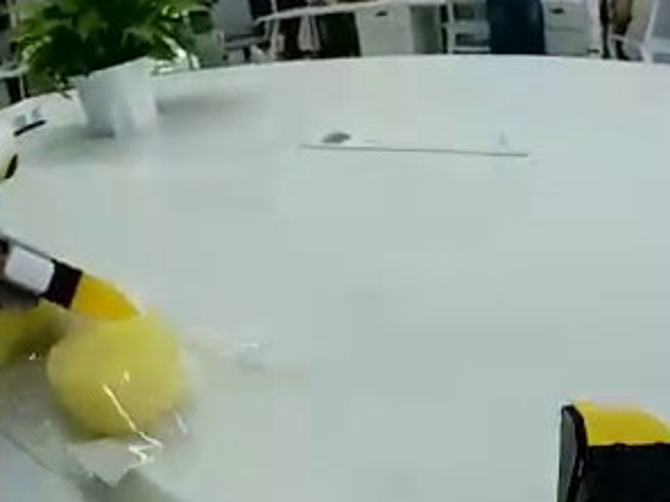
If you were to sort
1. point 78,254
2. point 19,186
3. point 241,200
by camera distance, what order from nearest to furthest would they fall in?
point 78,254 < point 241,200 < point 19,186

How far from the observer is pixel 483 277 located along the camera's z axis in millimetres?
318

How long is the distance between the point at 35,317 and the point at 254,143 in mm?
402

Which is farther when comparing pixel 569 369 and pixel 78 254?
pixel 78 254

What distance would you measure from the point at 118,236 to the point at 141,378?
0.844 feet

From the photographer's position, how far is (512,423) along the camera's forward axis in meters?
0.21

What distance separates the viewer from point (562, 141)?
1.645 ft

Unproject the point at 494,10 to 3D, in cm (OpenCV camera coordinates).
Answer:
(89.7, -126.4, 223.8)

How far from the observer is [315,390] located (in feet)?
0.83

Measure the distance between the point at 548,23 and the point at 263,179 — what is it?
2.73 metres

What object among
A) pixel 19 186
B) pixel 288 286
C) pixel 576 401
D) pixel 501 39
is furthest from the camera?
pixel 501 39

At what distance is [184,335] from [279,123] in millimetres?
466

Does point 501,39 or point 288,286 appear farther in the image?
point 501,39

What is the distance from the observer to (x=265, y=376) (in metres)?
0.27

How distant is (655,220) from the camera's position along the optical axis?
0.34m

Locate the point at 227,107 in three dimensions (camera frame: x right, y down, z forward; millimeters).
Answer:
(-195, -264, 833)

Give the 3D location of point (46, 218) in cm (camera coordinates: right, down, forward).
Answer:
(-34.9, -3.4, 50.5)

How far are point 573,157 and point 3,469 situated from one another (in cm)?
56.2

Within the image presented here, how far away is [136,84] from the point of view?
2.476ft

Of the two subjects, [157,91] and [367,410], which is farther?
[157,91]

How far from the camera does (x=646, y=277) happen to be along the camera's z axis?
284mm

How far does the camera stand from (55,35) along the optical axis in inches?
25.34

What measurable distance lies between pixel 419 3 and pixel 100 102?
8.280ft
